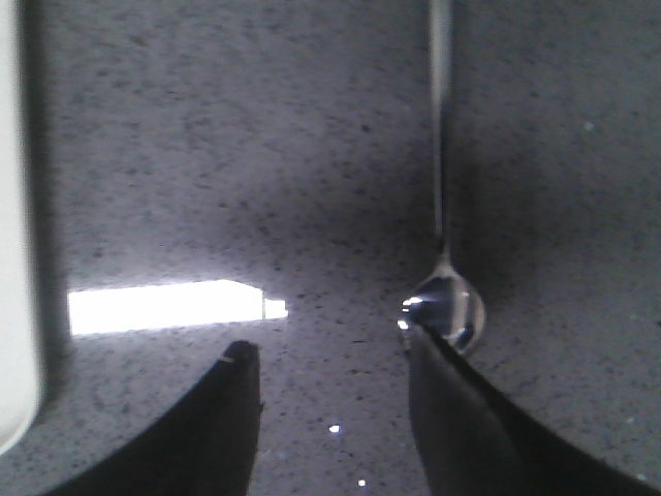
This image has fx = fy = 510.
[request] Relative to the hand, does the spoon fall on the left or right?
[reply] right
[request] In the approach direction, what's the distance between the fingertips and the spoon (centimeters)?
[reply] 9.7 cm
